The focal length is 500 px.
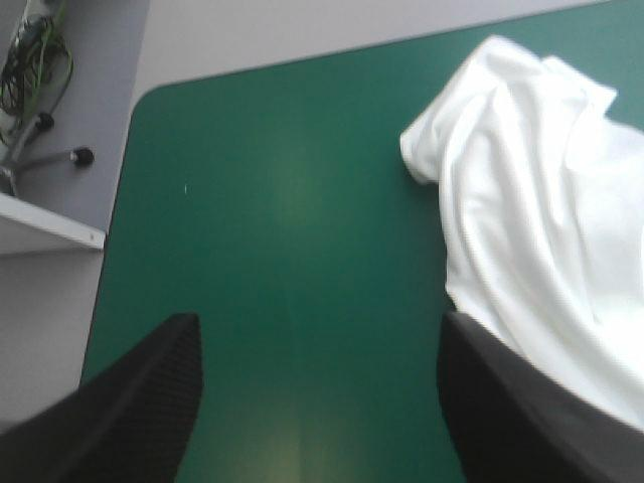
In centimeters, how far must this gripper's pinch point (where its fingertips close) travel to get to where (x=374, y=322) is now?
24.1

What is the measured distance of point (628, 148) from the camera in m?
0.274

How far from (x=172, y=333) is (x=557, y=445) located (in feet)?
0.235

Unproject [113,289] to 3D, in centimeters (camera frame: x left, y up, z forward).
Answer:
(18.2, -6.5, 44.6)

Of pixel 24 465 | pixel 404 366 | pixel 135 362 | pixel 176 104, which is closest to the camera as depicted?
pixel 24 465

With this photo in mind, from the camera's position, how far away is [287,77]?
18.26 inches

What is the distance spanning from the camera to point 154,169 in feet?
1.574

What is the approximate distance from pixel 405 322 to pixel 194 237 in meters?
0.197

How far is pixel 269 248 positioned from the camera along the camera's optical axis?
40.5cm

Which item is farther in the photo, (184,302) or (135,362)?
(184,302)

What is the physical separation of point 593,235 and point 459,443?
0.209m

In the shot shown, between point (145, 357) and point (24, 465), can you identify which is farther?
point (145, 357)

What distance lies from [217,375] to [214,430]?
3.8 centimetres

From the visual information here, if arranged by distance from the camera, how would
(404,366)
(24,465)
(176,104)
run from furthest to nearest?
(176,104) > (404,366) > (24,465)

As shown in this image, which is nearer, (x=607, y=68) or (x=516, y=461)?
(x=516, y=461)

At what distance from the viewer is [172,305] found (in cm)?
41.8

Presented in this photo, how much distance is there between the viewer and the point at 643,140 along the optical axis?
0.272 m

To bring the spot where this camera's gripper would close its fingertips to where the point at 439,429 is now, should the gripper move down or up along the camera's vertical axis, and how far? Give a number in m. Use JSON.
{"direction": "down", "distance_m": 0.103}

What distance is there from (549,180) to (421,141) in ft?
0.286

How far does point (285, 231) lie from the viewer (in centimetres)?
40.5

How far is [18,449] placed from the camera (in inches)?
2.58

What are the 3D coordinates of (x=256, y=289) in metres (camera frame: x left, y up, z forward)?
(0.049, -0.058, 0.395)

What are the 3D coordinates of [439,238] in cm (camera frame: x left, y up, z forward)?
(-8.7, -1.6, 35.9)

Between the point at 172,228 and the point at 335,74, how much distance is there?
20.1cm

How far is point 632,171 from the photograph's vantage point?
0.268 metres

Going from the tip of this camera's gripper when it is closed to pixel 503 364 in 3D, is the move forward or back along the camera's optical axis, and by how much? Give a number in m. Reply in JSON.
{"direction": "back", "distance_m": 0.029}

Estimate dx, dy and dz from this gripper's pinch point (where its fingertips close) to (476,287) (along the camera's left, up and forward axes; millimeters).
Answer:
(-97, -12, 190)
